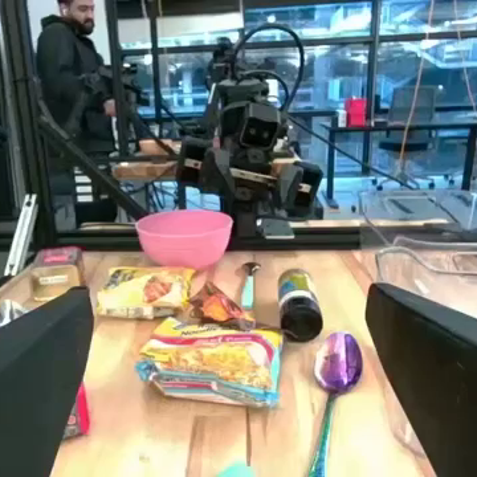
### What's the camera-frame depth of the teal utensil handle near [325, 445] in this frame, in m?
It's roughly 0.322 metres from the lens.

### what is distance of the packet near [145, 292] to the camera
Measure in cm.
Looks like 51.9 centimetres.

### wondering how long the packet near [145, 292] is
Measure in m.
Probably 0.110 metres.

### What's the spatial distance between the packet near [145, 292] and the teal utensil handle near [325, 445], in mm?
About 269 millimetres.

